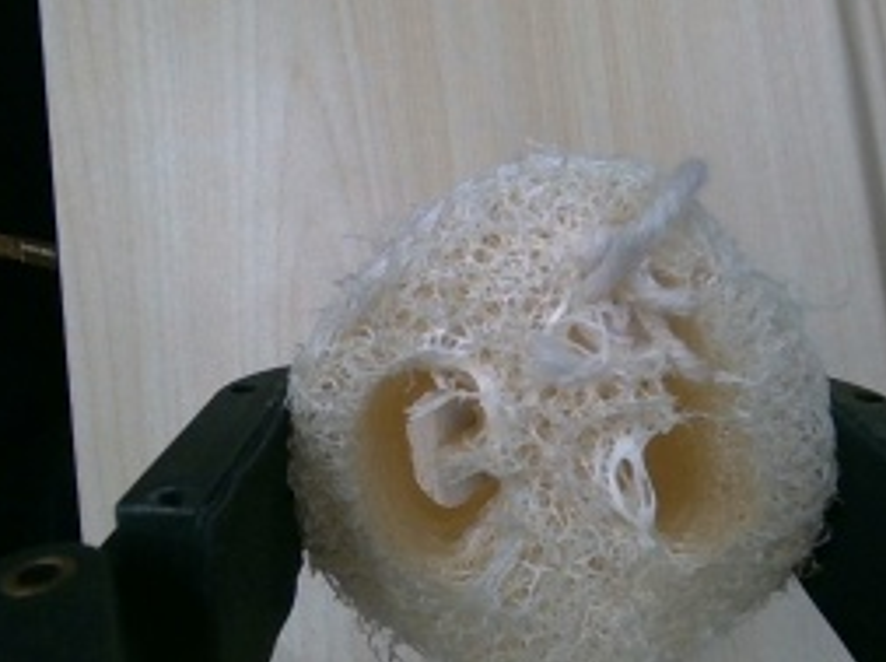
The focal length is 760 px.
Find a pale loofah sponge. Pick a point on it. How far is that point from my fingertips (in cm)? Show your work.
Where the fingertips would meet: at (527, 419), depth ≈ 11.2 cm
Pale loofah sponge: at (565, 460), depth ≈ 7.1 cm
Forward = object depth - fingertip depth = 7.1 - 11.2 = -4.1 cm
Right of the fingertips ≈ 0.0 cm
Down from the fingertips ≈ 0.1 cm
Total distance = √(forward² + right² + down²) = √((-4.1)² + 0.0² + 0.1²) = 4.1 cm
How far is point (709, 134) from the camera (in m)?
0.193
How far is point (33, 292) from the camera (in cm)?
31.1
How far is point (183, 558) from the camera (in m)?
0.065
